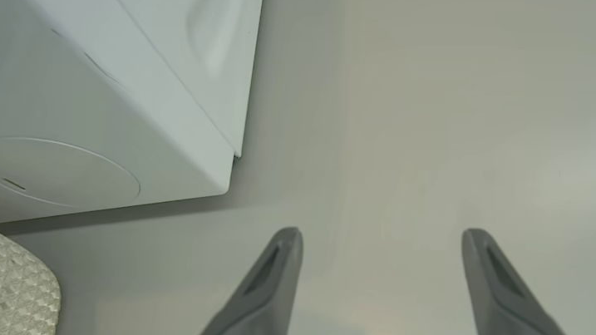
Input: Along the viewing direction, how far away is the round cover seen at (57, 169) in mm?
Output: 363
Input: What's farther from the viewpoint: the spot at (172, 17) or the washing machine seen at (81, 70)?
Output: spot at (172, 17)
Input: depth from camera for the spot at (160, 325)
I need it in mm.
Output: 378
Input: Depth to the spot at (147, 171), please. I need it in mm.
Output: 363
Input: If you measured from the camera, would the spot at (268, 165) or the spot at (320, 8) be closer?
Output: spot at (268, 165)
Input: What is the true 3D distance from the washing machine seen at (81, 70) to the round cover seen at (57, 169) in mm?
Output: 129
Input: The spot at (72, 107) — depth in mm?
Output: 300
Input: Checking: how far is the spot at (531, 229) from my camera right now in mm?
Output: 318
